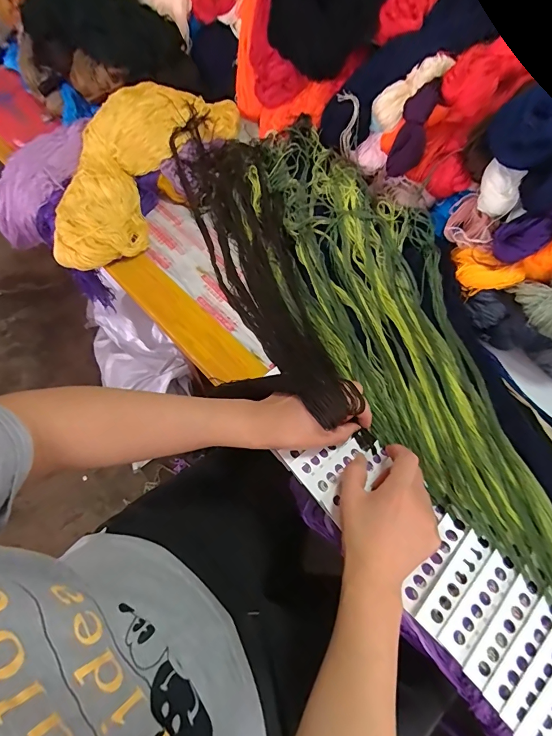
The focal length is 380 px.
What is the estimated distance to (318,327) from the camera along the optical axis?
51.5cm

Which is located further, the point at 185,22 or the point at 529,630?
the point at 185,22

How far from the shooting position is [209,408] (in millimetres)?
389

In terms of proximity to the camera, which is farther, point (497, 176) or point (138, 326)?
point (138, 326)

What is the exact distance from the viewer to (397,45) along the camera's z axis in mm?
531

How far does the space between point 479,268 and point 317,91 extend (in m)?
0.388

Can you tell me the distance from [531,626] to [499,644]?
1.31 inches

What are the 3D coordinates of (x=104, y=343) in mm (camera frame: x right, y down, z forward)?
(-494, -71, 1097)

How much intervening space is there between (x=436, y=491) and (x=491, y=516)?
0.175 feet

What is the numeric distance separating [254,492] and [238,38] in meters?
0.792

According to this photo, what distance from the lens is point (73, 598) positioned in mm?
272

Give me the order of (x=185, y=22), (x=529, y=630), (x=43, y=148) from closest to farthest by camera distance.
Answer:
(x=529, y=630), (x=43, y=148), (x=185, y=22)

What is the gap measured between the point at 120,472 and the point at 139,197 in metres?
0.757

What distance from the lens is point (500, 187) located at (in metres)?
0.483

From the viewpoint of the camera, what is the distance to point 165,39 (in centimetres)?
64.2

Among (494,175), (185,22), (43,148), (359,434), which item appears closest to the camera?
(359,434)

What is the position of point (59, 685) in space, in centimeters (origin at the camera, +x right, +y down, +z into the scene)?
(-12.7, 18.6, 22.3)

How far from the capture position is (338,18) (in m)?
0.546

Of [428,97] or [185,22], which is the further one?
[185,22]

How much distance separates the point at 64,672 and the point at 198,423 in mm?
204

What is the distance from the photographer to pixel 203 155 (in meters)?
0.691

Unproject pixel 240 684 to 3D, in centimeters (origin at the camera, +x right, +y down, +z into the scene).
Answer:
(-3.3, 29.4, 35.3)

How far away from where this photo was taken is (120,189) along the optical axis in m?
0.610
